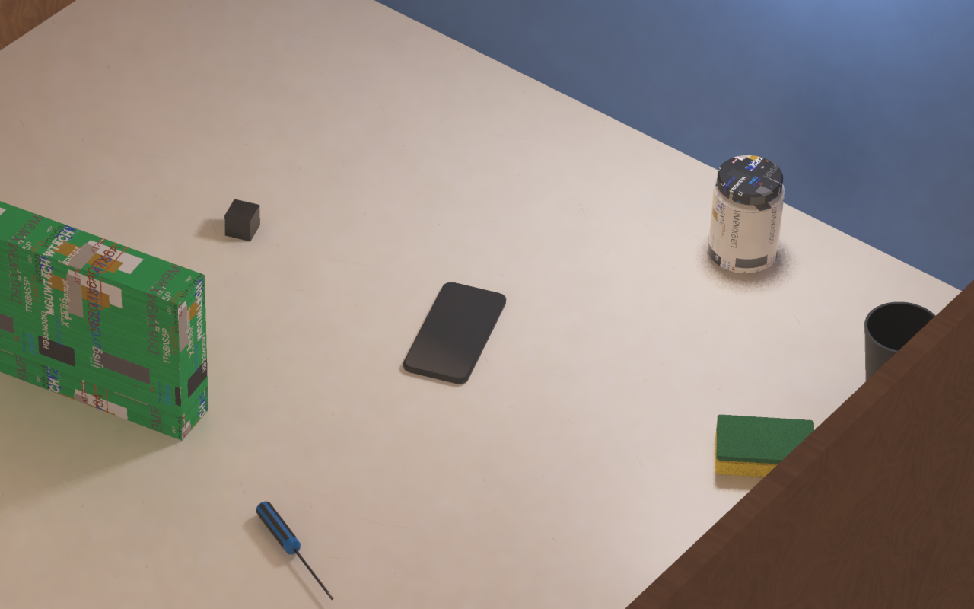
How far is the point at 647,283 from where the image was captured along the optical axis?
3.933 metres

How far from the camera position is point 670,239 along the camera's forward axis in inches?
157.11

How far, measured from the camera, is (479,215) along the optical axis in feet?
13.164

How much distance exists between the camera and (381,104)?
4157 millimetres

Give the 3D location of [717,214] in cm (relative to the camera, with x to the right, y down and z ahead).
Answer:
(25.0, -9.8, 391.3)

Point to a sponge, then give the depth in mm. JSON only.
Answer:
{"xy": [755, 443], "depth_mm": 3707}

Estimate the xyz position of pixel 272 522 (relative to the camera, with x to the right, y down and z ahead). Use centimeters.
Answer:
(-21.5, 21.8, 361.3)

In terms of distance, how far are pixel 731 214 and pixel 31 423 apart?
0.785m

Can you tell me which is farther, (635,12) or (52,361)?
(635,12)

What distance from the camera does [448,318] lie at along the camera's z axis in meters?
3.867

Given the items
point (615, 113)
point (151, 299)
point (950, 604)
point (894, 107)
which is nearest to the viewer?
point (950, 604)

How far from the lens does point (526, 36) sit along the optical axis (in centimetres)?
417.2

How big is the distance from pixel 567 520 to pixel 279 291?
459mm

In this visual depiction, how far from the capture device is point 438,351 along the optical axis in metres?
3.827

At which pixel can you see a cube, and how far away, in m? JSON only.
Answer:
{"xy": [242, 220], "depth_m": 3.949}

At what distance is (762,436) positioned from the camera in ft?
12.188

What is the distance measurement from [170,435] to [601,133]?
69.5 centimetres

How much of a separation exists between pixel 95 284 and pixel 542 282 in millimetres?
541

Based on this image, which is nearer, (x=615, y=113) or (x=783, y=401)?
(x=783, y=401)
